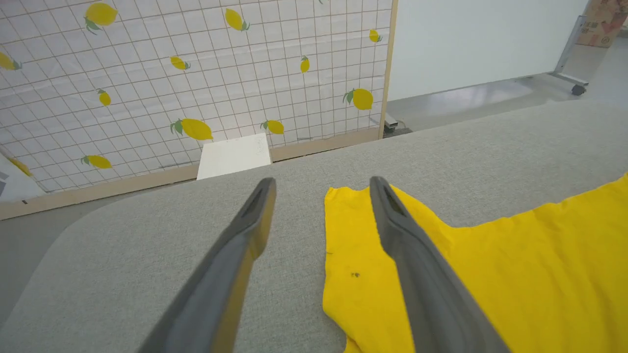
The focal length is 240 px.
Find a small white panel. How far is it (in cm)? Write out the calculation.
Position in the image: (234, 156)
Edge pixels: (200, 162), (268, 148)
Size in the image = sqrt((268 - 200)^2 + (162 - 148)^2) = 69 px
Real size ≈ 22.2 cm
Depth = focal length * real size / size in the image = 240 * 22.2 / 69 = 77.2 cm
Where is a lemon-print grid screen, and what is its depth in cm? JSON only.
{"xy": [196, 73], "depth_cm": 68.2}
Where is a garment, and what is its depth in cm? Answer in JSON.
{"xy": [491, 274], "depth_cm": 20.5}
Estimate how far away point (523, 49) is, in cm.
111.8
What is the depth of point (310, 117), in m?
0.867
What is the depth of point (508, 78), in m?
1.206
